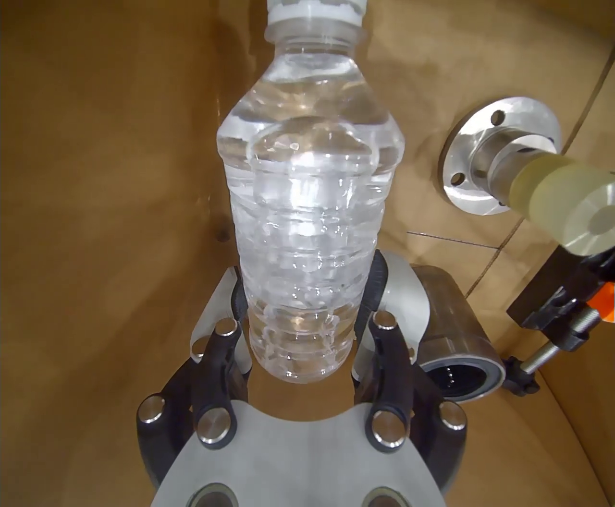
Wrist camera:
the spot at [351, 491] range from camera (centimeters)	5.0
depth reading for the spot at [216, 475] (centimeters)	5.2
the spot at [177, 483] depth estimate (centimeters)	5.1
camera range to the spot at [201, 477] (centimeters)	5.2
